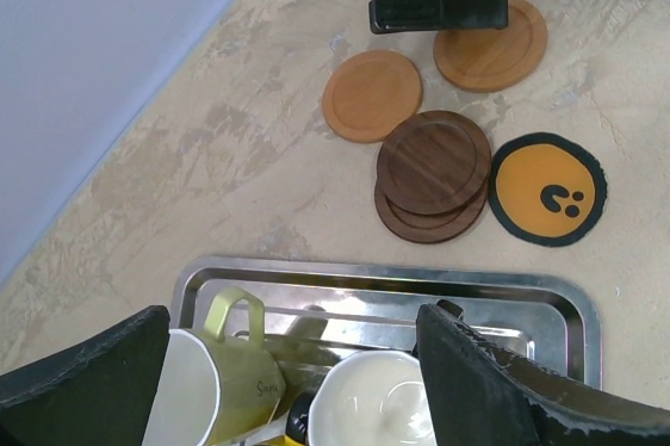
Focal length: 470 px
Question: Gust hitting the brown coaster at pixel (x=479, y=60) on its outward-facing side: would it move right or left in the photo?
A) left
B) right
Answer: A)

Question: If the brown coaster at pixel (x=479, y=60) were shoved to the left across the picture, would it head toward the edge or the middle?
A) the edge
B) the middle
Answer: B)

